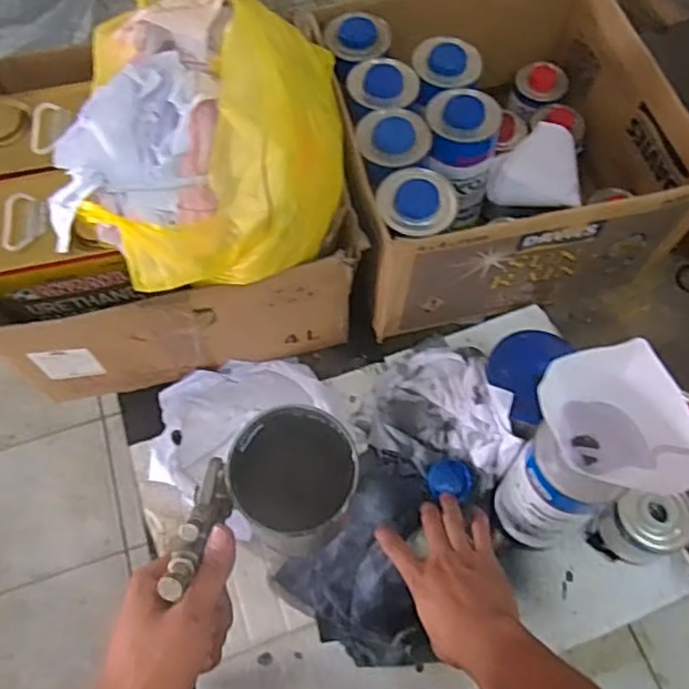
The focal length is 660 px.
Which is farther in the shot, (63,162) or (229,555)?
(63,162)

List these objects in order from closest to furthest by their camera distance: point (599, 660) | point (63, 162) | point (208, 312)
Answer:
point (63, 162) → point (208, 312) → point (599, 660)

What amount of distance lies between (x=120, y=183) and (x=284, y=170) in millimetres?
135

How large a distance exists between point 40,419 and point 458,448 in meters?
1.054

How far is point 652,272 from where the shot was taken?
85.4 cm

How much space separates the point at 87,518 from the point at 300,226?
1.140 metres

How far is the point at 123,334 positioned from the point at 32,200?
0.510ft

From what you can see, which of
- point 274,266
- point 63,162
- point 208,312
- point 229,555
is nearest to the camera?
point 229,555

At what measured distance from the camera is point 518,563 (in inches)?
28.12

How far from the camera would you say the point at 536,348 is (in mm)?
698

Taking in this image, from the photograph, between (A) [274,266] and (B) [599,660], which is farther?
(B) [599,660]

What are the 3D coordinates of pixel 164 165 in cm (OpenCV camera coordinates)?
(-14.7, -14.6, 52.5)

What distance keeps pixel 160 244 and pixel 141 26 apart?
0.229m

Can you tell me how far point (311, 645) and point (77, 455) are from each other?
0.951m

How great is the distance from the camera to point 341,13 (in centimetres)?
77.6

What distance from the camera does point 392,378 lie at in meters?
0.787

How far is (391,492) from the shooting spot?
0.727 meters

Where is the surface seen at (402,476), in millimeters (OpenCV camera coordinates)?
(62, 143, 739)

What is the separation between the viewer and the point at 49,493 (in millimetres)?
1427

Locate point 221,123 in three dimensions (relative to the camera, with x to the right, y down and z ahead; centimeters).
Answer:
(-10.1, -18.1, 52.3)

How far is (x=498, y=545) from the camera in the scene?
2.383ft

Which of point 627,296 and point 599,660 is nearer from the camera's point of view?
point 627,296

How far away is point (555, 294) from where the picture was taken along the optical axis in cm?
83.8
